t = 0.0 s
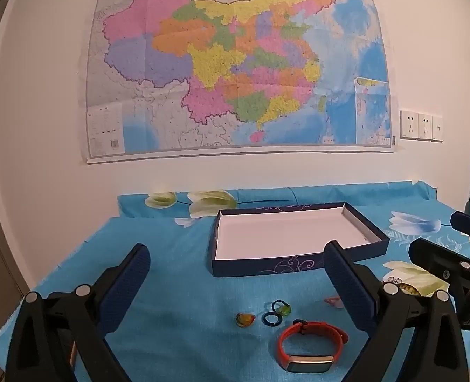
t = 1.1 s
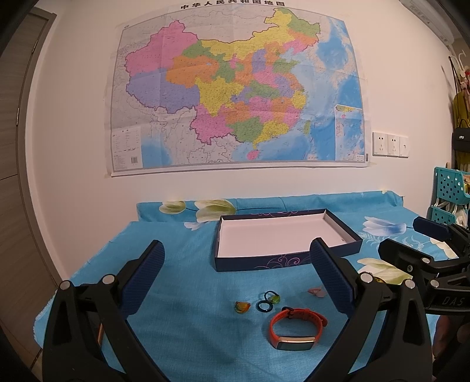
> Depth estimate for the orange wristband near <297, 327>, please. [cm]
16.9
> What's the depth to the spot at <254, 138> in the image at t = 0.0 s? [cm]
51.5
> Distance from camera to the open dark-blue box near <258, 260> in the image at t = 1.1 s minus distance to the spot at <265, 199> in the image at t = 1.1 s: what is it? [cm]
-25.5
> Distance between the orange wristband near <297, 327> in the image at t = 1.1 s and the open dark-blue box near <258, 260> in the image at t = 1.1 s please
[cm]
13.8
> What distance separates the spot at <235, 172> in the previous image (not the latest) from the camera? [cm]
54.0
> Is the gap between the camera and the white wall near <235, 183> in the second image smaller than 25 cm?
No.
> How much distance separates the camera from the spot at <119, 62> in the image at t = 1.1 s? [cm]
43.7
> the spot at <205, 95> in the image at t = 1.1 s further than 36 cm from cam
Yes.
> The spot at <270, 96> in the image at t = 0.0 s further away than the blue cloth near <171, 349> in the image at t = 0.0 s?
Yes.
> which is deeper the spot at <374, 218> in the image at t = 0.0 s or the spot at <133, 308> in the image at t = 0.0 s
spot at <374, 218> in the image at t = 0.0 s
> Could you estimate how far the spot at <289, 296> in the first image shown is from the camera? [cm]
25.1
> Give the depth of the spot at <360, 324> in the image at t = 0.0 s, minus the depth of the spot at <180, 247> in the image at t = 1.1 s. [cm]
-30.4
